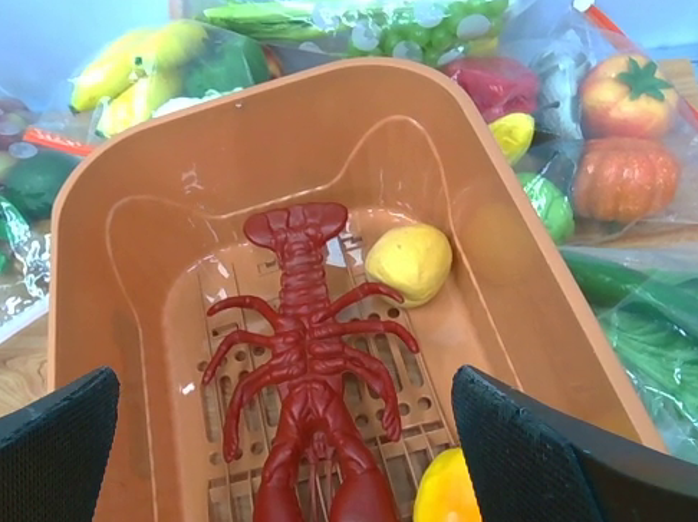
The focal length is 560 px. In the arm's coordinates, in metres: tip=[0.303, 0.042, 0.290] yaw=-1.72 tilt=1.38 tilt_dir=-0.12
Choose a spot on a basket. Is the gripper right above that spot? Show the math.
Basket: at (145, 320)
Where the gripper would land: (361, 512)
Error right in the picture ≈ -0.157 m
Error up in the picture ≈ 0.147 m
Picture right, in the arm's axes = (cos(yaw), sin(yaw)) = (cos(-1.72), sin(-1.72)) = (-0.149, -0.989)
Picture up, in the arm's axes = (-sin(yaw), cos(yaw)) = (0.989, -0.149)
Move = error right · picture right + error up · picture up = -0.157 · (-0.149, -0.989) + 0.147 · (0.989, -0.149) = (0.169, 0.133) m
Target = tip + move = (0.303, 0.042) + (0.169, 0.133) = (0.472, 0.175) m
Length of the move = √(0.169² + 0.133²) = 0.215 m
Lined up (within 0.02 m)? 0.215 ≥ 0.02, so no
